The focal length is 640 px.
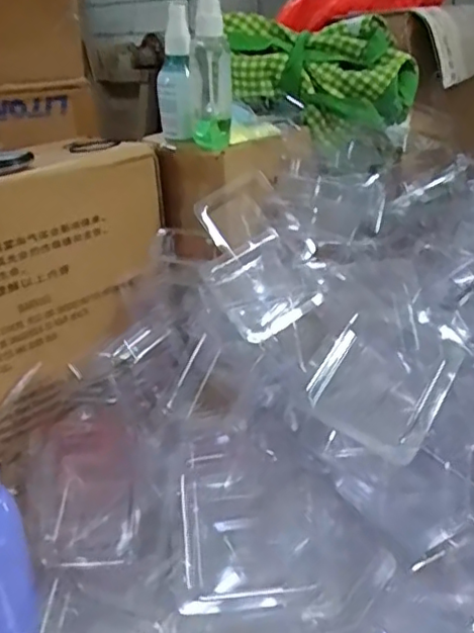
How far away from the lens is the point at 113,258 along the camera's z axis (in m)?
0.56

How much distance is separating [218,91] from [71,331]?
25.2 cm

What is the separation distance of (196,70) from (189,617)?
0.43m

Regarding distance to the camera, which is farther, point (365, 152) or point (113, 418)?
point (365, 152)

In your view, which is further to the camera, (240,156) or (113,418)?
(240,156)

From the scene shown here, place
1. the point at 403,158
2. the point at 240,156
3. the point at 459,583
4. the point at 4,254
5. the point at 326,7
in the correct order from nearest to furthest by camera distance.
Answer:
1. the point at 459,583
2. the point at 4,254
3. the point at 240,156
4. the point at 403,158
5. the point at 326,7

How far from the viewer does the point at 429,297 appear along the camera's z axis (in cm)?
53.2

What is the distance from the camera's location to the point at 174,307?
49.7 centimetres

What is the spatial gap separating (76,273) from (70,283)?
0.01 m

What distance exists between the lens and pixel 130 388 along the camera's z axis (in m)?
0.51

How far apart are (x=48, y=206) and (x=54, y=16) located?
334mm

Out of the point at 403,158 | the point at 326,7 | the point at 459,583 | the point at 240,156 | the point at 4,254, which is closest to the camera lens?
the point at 459,583

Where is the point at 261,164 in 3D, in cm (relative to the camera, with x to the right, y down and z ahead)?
(2.2, -13.9, 57.2)

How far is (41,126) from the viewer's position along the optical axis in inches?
28.75

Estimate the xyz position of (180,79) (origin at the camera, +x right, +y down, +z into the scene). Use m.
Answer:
(-0.052, -0.216, 0.567)

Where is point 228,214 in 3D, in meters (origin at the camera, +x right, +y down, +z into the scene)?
(-0.007, -0.093, 0.579)

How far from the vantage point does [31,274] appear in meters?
0.52

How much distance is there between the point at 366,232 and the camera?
1.807 ft

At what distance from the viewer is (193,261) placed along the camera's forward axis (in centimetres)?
49.5

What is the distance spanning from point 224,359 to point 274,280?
76 mm

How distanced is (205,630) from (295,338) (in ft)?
0.70

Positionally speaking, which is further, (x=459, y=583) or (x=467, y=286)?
(x=467, y=286)

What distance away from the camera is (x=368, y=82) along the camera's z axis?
1.995 feet
